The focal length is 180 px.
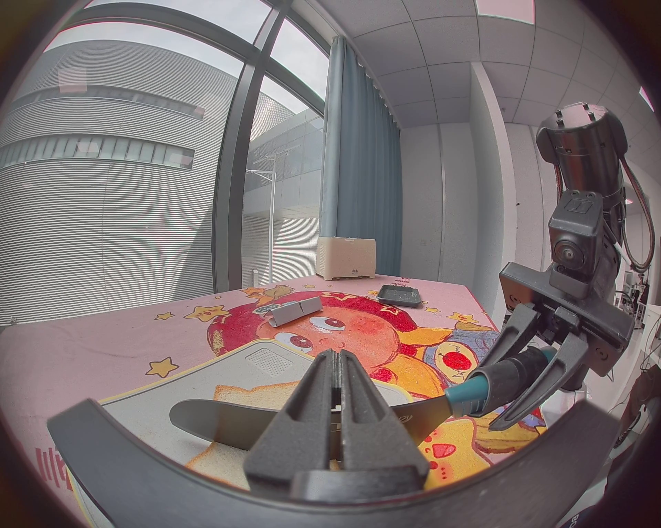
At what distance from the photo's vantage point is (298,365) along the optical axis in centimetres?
17.8

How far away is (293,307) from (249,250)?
2.395 feet

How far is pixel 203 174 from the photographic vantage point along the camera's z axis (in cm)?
64.9

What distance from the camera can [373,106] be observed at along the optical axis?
1505mm

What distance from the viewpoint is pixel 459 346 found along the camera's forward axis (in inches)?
8.51

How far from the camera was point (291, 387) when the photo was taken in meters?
0.13

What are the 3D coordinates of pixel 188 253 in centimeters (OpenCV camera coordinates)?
(-62.5, -5.2, 66.2)

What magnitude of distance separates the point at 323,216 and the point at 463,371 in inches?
41.28

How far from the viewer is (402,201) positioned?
2520mm

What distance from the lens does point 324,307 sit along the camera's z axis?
0.38 m

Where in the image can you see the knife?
[213, 422]

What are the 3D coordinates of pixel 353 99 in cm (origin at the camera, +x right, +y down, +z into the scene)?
(16.2, -121.8, 102.6)

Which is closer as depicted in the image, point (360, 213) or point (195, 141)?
point (195, 141)

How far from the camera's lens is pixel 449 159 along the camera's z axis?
210.0 centimetres

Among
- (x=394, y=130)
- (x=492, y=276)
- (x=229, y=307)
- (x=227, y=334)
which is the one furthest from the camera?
(x=394, y=130)

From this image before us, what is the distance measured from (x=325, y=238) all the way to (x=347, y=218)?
19.36 inches

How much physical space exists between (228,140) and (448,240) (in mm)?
2656

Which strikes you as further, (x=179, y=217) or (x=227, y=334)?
(x=179, y=217)
